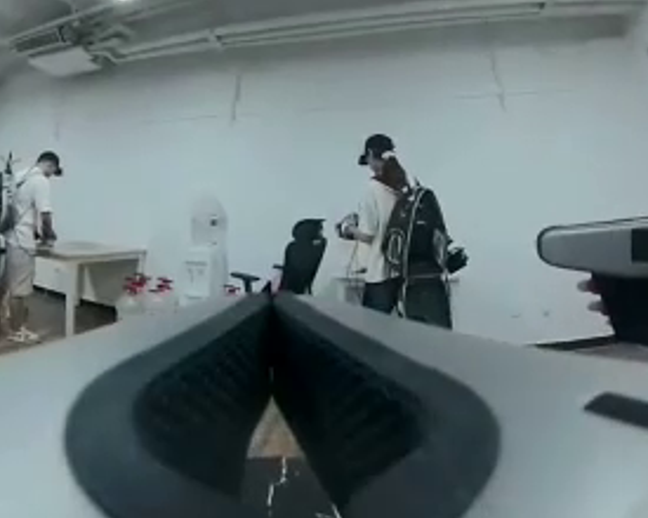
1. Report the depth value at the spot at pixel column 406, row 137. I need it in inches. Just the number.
113.6
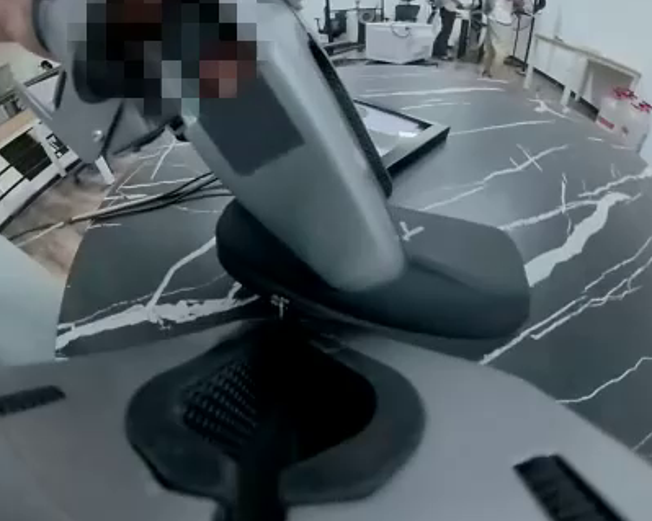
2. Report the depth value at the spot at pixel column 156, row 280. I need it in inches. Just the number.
6.0
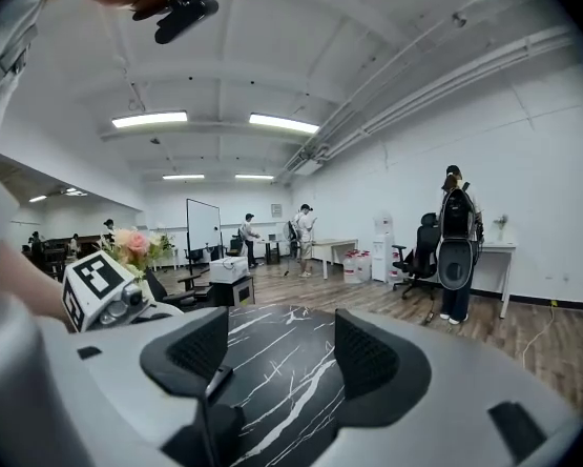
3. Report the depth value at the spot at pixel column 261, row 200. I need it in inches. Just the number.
232.8
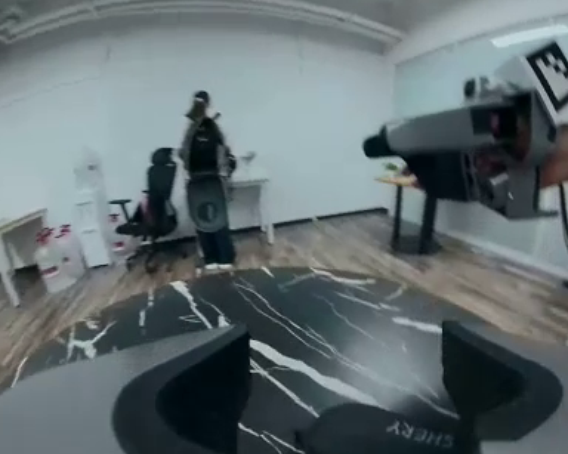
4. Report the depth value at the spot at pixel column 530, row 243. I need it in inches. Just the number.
46.0
